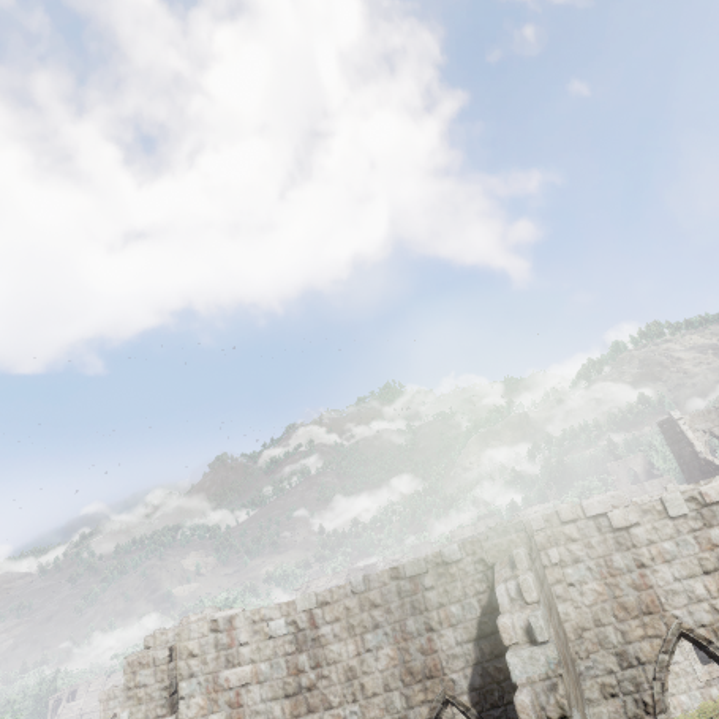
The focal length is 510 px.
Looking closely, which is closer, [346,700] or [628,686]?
[628,686]

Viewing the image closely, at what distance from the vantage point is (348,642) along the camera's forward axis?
12995 millimetres

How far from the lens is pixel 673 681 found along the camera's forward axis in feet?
58.9

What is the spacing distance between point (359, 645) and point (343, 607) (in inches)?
35.2

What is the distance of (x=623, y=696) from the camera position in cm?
1067

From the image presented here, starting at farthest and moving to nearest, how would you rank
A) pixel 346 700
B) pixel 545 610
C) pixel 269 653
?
pixel 269 653 → pixel 346 700 → pixel 545 610

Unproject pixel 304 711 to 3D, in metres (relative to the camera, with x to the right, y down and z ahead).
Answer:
(-1.18, 8.18, 12.88)

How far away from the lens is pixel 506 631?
789 cm

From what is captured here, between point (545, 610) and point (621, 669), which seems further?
point (621, 669)

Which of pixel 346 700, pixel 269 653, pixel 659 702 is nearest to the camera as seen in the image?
pixel 659 702

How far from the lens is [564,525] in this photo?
39.4 feet

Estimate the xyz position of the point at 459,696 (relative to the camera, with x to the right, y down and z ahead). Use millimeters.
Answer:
(2291, 7356, 11788)

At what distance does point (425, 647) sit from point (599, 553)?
4547 mm

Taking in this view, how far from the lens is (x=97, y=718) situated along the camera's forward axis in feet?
244

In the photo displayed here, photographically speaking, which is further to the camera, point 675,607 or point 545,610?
point 675,607

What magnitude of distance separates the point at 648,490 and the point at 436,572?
1944 inches

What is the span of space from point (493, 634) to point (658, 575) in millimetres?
3844

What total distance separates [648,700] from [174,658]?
11159mm

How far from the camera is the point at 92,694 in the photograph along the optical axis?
254 feet

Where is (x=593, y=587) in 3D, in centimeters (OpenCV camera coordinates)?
(528, 501, 1139)

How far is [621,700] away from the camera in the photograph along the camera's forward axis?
420 inches

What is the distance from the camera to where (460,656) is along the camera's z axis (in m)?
12.0

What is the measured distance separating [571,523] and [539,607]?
14.7 feet
